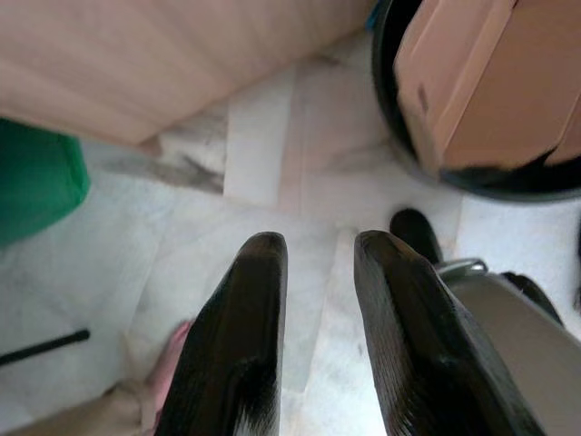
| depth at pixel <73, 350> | 848 mm. |
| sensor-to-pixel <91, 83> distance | 453 mm. |
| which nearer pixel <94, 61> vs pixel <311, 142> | Pixel <94, 61>. |
